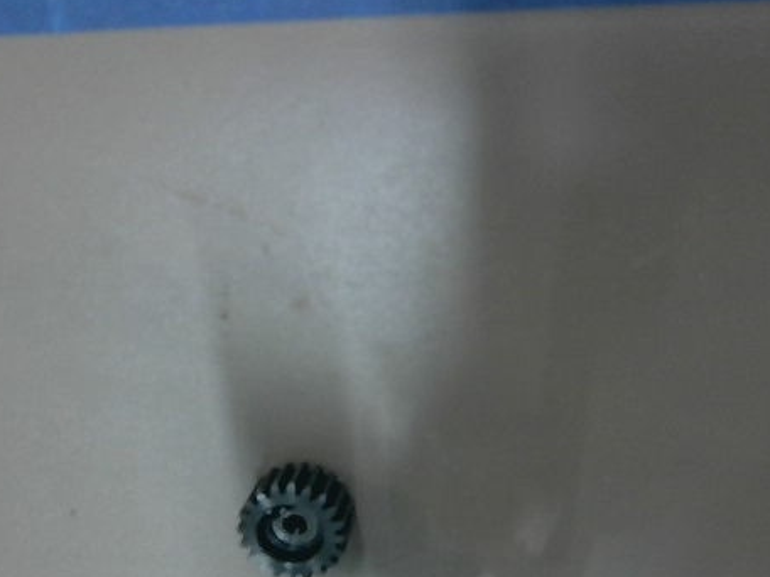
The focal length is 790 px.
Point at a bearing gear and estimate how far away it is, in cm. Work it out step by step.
Position in the image: (298, 512)
Endpoints: (267, 571), (327, 471)
Size in pixels = √((327 − 267)² + (571 − 471)²) = 117 px
True size ≈ 2.5 cm
Depth = focal length × true size / size in pixels = 790 × 2.5 / 117 = 16.9 cm
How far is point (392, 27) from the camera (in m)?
0.137
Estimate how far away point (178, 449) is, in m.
0.171
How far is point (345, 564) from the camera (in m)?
0.180
